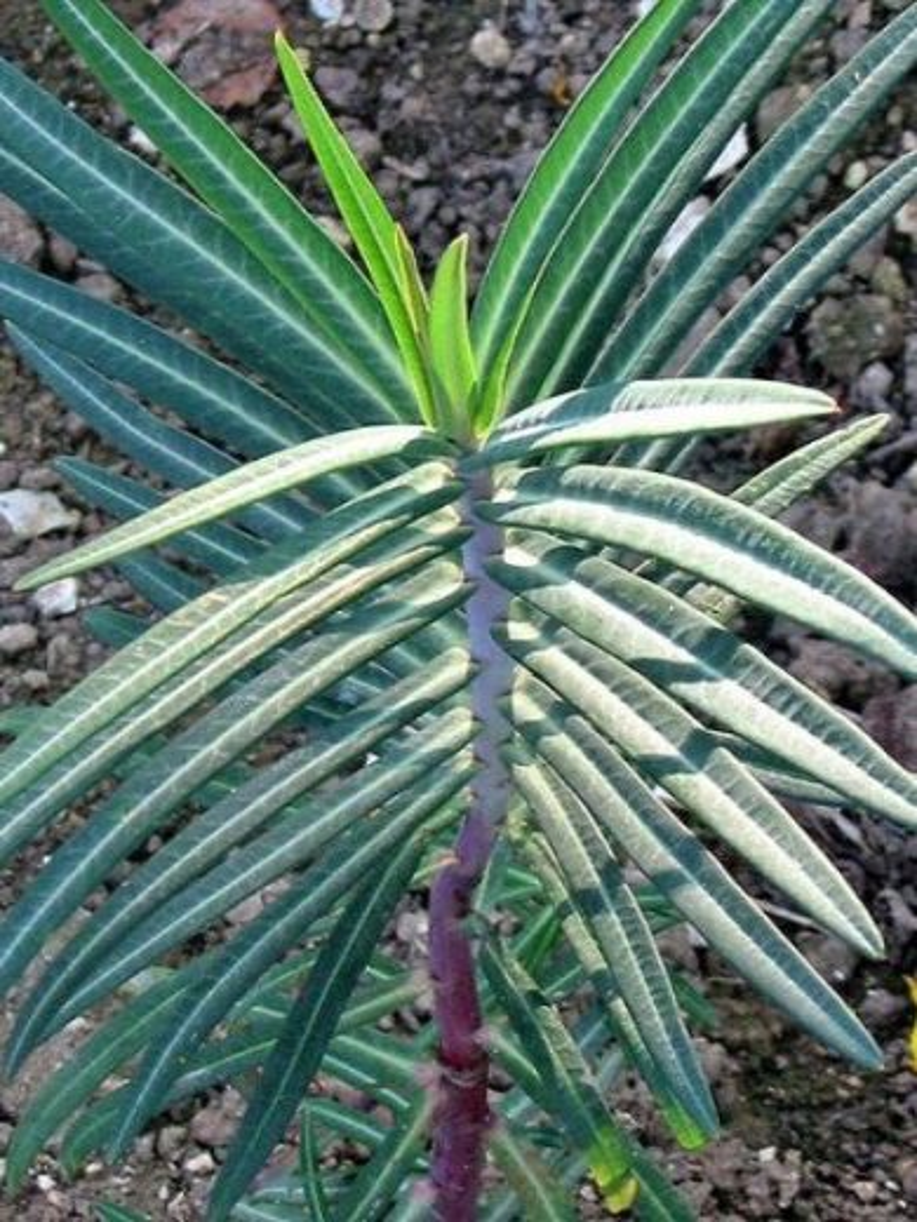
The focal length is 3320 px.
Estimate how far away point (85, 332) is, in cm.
68.5
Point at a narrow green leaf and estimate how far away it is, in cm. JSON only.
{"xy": [224, 840], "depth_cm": 64.6}
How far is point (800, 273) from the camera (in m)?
0.699
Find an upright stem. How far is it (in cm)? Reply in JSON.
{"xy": [459, 894], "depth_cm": 74.0}
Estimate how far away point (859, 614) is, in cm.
58.6
